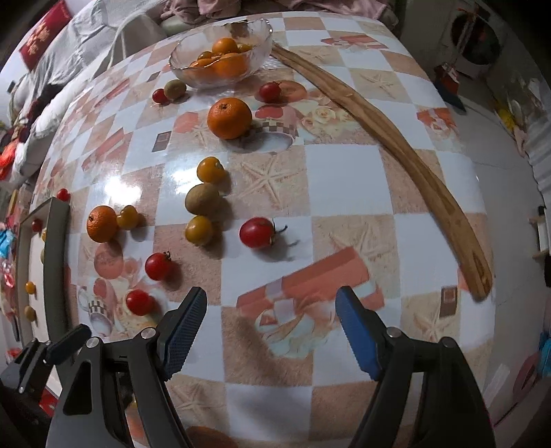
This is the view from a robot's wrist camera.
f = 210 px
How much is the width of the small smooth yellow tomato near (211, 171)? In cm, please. Roughly 2.0 centimetres.
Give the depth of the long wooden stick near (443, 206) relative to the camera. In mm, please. Close to 126 millimetres.
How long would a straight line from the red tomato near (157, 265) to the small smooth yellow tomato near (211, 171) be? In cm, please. About 8.1 centimetres apart.
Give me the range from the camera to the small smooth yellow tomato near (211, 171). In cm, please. Roughly 15.1 centimetres.
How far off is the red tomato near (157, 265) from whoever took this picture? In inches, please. The depth is 5.5 inches.
